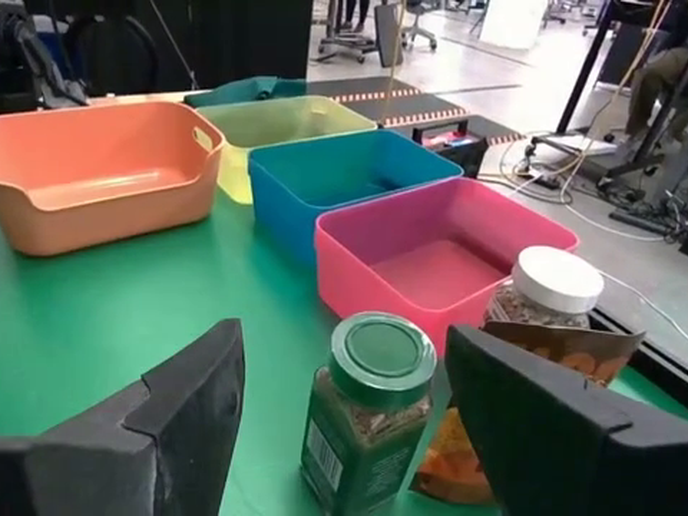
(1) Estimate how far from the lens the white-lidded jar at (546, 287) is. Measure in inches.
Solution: Seen from the camera, the white-lidded jar at (546, 287) lies at a depth of 10.0 in.
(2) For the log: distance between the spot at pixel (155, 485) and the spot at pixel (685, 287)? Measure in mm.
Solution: The vector from the spot at pixel (155, 485) to the spot at pixel (685, 287) has a length of 2545 mm.
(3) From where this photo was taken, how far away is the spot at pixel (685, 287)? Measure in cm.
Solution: The spot at pixel (685, 287) has a depth from the camera of 212.0 cm.
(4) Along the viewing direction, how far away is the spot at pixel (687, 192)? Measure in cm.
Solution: Measured from the camera, the spot at pixel (687, 192) is 263.1 cm away.
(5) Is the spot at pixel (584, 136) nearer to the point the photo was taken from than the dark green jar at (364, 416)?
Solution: no
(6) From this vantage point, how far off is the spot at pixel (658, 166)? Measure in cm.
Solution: The estimated depth of the spot at pixel (658, 166) from the camera is 296.8 cm.
